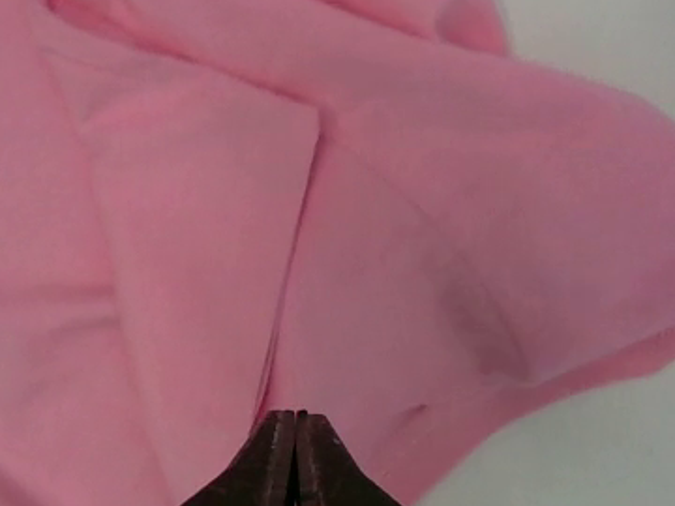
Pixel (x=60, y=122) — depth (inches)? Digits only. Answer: 9.7
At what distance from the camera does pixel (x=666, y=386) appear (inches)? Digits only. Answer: 11.1
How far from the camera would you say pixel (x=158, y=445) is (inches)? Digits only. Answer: 10.9
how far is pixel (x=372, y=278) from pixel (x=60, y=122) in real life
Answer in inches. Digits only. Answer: 4.7
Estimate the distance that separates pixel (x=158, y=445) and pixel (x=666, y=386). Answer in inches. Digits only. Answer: 7.7
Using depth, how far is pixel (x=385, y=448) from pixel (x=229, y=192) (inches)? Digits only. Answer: 4.4
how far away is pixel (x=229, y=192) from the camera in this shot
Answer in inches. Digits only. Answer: 9.9
